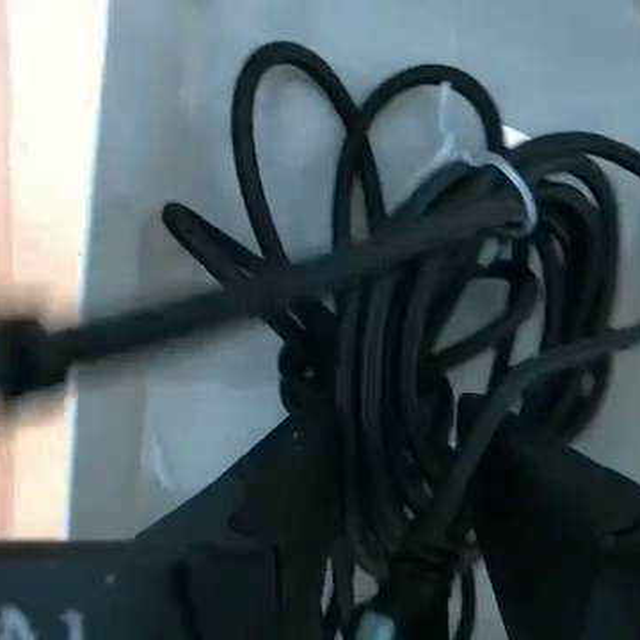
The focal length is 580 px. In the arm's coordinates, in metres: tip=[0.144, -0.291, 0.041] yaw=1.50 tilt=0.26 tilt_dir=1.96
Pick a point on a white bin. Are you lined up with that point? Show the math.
White bin: pixel (576, 59)
Where the gripper would land: (391, 426)
Gap right in the image ~ 0.065 m
Gap up in the image ~ 0.077 m
Image right, in the arm's axes = (cos(yaw), sin(yaw)) = (cos(1.50), sin(1.50)) = (0.071, 0.997)
Image up, in the arm's axes = (-sin(yaw), cos(yaw)) = (-0.997, 0.071)
Move = gap right * image right + gap up * image up = 0.065 * (0.071, 0.997) + 0.077 * (-0.997, 0.071) = (-0.072, 0.070) m
Goal = tip + move = (0.144, -0.291) + (-0.072, 0.070) = (0.072, -0.221) m
Length of the move = sqrt((-0.072)**2 + 0.070**2) = 0.100 m
Lined up (within 0.02 m)? 0.100 >= 0.02, so no
